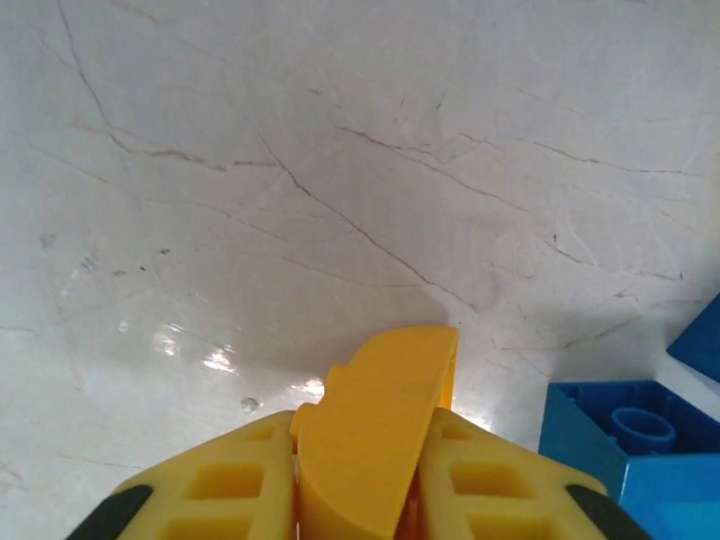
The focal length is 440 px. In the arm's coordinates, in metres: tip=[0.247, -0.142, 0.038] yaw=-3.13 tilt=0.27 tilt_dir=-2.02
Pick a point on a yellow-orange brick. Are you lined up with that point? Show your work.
Yellow-orange brick: at (383, 393)
Where the gripper would land: (346, 389)
Error right in the image ≈ 0.004 m
Error up in the image ≈ 0.014 m
Image right, in the arm's axes = (cos(yaw), sin(yaw)) = (cos(-3.13), sin(-3.13)) = (-1.000, -0.012)
Image up, in the arm's axes = (-sin(yaw), cos(yaw)) = (0.012, -1.000)
Move = error right × image right + error up × image up = 0.004 × (-1.000, -0.012) + 0.014 × (0.012, -1.000) = (-0.004, -0.014) m
Goal = tip + move = (0.247, -0.142) + (-0.004, -0.014) = (0.243, -0.156) m
Length of the move = √((-0.004)² + (-0.014)²) = 0.015 m
Lined up (within 0.02 m)? 0.015 < 0.02, so yes
